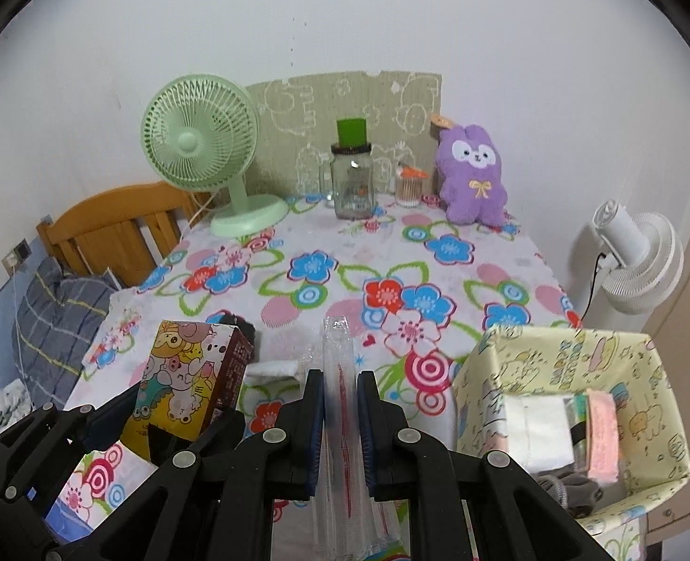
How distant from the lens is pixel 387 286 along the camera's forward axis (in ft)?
1.25

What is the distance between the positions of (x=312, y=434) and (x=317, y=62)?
63.0 centimetres

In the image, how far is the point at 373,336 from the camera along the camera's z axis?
0.31 m

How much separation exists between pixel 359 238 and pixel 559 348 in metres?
0.36

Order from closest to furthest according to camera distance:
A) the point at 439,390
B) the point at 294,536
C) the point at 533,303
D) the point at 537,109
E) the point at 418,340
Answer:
1. the point at 294,536
2. the point at 439,390
3. the point at 418,340
4. the point at 533,303
5. the point at 537,109

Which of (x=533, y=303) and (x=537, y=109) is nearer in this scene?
(x=533, y=303)

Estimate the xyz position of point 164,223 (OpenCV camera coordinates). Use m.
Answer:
(-0.503, -0.170, 0.692)

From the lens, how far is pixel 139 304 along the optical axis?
0.39 metres

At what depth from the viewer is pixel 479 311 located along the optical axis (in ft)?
1.08

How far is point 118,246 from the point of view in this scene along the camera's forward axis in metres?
0.74

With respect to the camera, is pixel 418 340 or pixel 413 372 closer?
pixel 413 372

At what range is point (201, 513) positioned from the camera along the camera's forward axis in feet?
0.16

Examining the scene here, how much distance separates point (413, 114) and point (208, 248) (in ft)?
1.60

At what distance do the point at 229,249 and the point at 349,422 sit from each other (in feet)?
1.50

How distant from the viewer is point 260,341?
318 mm

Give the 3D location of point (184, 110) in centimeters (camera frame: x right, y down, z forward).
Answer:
(-23.8, -26.5, 33.6)

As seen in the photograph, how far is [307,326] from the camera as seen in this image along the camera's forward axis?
332 millimetres
